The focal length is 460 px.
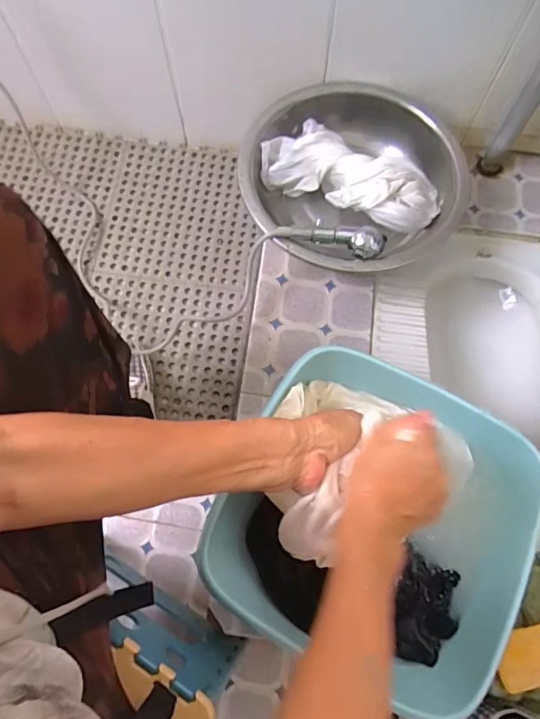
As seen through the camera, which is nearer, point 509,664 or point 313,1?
point 509,664

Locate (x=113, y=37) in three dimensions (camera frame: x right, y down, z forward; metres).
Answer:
(-0.319, -0.653, 0.940)

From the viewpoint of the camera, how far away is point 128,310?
808 mm

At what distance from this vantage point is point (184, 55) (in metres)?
1.000

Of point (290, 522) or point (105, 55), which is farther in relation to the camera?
point (105, 55)

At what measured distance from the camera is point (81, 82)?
1073 mm

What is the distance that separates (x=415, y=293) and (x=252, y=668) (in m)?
0.597

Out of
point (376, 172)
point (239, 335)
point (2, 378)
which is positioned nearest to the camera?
point (2, 378)

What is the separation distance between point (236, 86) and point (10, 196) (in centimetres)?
91.2

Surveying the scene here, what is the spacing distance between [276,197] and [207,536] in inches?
19.74

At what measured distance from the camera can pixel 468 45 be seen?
668 mm

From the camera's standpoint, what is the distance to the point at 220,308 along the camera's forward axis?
81.0cm

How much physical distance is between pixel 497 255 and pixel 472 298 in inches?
3.08

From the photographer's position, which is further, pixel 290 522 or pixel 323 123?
pixel 323 123

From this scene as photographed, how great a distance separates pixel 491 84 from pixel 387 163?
0.790 feet

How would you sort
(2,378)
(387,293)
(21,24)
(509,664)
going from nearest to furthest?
(2,378) < (509,664) < (387,293) < (21,24)

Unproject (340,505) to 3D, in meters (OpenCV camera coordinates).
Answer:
(0.063, 0.131, 0.409)

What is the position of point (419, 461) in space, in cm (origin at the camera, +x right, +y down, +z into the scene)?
(11.9, 8.1, 36.4)

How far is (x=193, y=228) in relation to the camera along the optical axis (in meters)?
0.863

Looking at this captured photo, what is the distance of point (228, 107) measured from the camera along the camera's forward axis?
3.794 ft

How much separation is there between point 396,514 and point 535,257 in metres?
0.584

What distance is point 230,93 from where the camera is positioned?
110.7cm

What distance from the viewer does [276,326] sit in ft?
2.260
